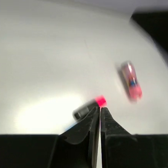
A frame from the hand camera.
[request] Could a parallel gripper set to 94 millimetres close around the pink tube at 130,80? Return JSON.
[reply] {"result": true}
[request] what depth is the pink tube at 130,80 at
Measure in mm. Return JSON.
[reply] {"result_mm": 519}
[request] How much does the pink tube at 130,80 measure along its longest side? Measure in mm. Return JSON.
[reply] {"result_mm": 135}
